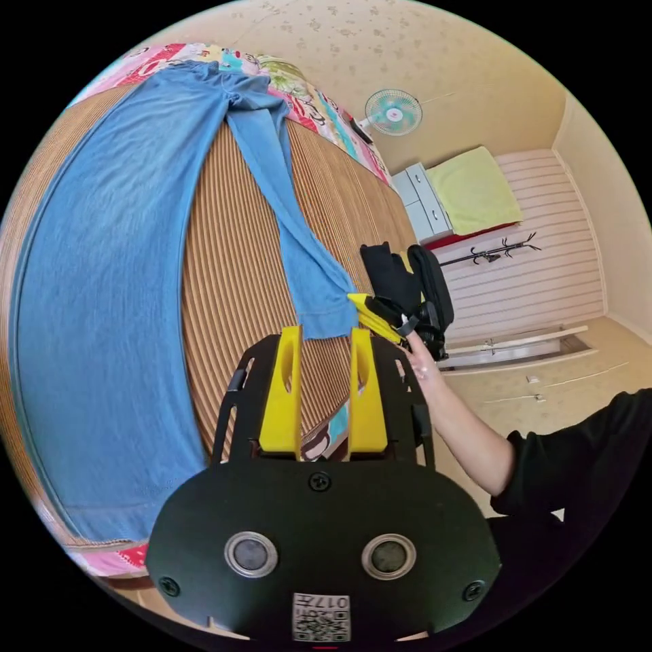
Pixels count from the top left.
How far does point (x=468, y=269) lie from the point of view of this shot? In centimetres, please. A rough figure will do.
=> about 187 cm
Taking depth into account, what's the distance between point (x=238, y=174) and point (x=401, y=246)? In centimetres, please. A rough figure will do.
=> about 69 cm
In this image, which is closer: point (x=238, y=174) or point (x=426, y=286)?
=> point (x=238, y=174)
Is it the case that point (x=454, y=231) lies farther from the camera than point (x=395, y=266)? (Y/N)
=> Y
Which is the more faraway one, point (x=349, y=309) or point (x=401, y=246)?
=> point (x=401, y=246)
